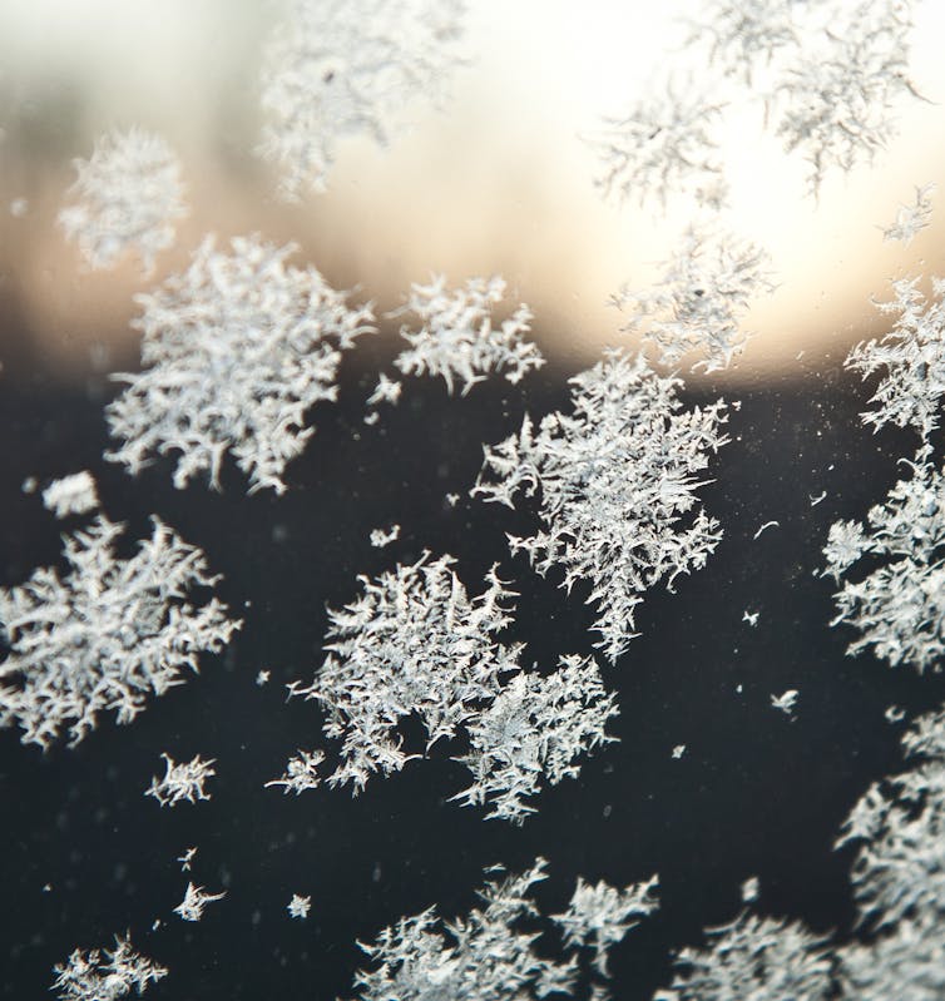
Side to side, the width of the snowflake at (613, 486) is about 1.0 cm.
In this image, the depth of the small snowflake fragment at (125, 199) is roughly 4.2 cm.
